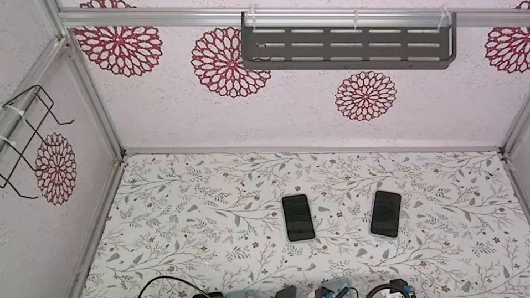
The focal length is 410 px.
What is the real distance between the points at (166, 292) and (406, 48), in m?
0.790
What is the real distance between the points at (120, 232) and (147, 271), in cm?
14.4
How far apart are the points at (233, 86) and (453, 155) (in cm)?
67.4
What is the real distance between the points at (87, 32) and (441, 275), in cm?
102.1
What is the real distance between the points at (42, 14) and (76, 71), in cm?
15.1
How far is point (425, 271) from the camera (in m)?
0.987
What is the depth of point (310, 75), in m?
1.098
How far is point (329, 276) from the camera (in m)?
0.982
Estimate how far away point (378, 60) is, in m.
0.949
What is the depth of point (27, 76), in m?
0.856
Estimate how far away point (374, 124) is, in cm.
123.0
